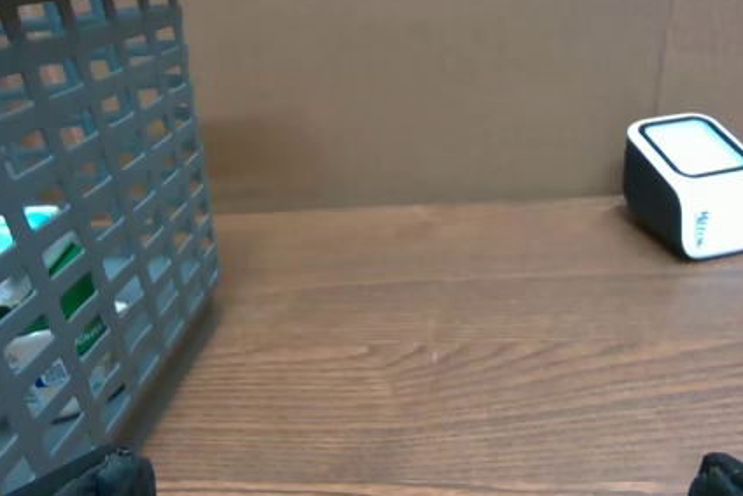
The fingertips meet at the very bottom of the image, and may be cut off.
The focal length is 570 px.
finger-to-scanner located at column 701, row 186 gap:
43 cm
